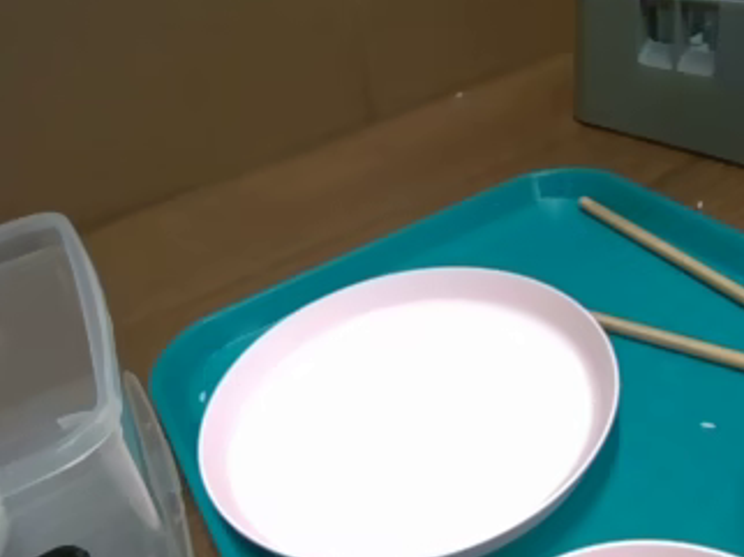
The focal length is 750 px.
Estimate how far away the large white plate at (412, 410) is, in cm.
32.0
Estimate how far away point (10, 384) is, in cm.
37.3
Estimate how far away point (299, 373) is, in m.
0.374
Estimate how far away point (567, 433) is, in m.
0.320
